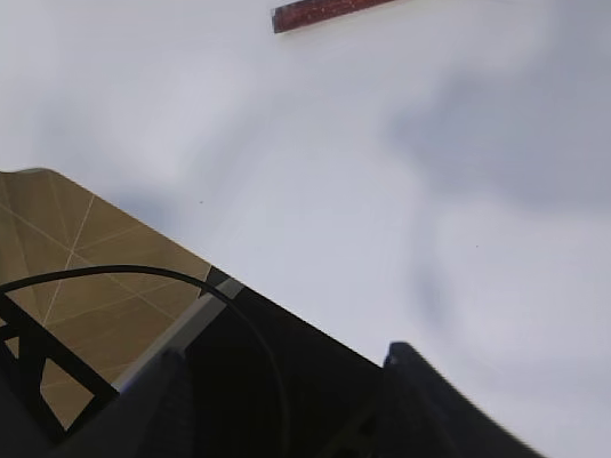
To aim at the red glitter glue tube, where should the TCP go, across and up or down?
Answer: 0.033 metres right and 0.063 metres up
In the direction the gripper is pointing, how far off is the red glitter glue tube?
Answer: 0.254 metres
